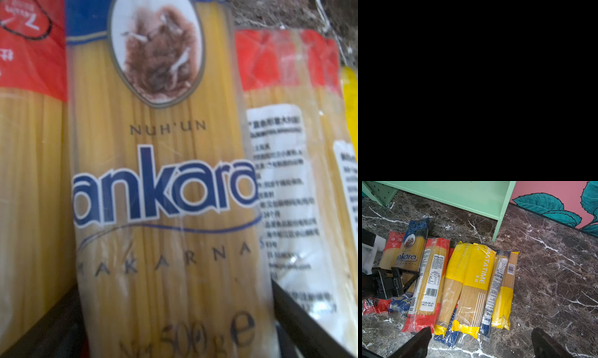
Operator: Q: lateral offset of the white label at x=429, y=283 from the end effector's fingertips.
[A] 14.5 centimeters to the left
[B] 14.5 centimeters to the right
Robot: A
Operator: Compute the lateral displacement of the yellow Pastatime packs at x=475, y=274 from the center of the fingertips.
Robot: 1.5 centimeters to the left.
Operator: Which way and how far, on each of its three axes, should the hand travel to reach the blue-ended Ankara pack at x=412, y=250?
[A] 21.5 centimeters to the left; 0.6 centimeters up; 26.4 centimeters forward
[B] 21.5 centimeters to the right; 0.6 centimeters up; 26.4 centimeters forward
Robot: A
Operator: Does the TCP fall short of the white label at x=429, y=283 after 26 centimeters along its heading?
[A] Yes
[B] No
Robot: B
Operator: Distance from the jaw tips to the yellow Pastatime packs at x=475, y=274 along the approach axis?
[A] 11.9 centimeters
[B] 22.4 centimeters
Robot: B
